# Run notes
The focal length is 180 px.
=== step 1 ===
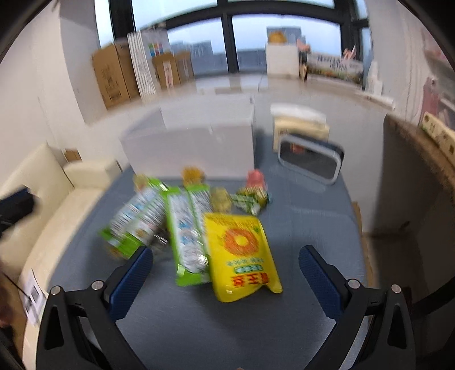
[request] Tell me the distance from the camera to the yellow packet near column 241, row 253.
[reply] The yellow packet near column 241, row 253 sits about 0.204 meters away.
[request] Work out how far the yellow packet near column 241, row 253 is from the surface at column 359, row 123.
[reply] The distance is about 0.573 meters.
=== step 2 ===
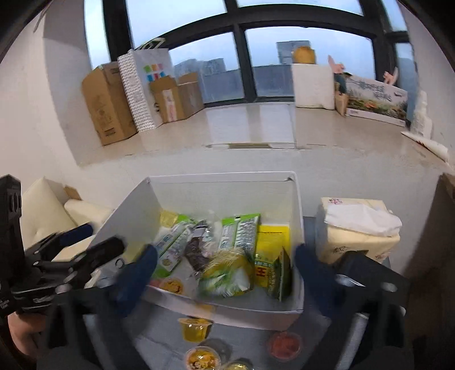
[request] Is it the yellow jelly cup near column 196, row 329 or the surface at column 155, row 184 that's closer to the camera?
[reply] The yellow jelly cup near column 196, row 329, by the look of it.
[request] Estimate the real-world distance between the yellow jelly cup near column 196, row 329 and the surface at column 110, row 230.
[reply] Straight line: 0.202 meters.
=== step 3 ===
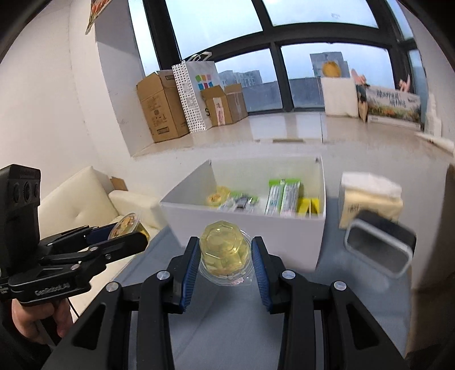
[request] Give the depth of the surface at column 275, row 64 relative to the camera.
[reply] It's about 0.719 meters away.
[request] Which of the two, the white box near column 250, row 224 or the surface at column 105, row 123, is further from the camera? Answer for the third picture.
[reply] the surface at column 105, row 123
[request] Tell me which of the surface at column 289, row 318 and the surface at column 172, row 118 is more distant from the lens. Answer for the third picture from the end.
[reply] The farther one is the surface at column 172, row 118.
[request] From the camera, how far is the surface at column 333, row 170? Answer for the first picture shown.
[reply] Around 0.277 meters.
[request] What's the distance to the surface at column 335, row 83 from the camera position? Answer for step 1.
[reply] 0.558 meters or so.
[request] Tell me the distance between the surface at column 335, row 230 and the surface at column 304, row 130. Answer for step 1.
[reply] About 0.224 meters.
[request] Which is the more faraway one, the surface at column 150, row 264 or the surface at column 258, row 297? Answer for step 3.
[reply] The surface at column 150, row 264 is farther.
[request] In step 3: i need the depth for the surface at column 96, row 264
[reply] Somewhere near 0.095 meters.
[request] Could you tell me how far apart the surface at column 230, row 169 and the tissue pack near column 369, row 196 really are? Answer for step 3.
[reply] Just about 0.326 meters.
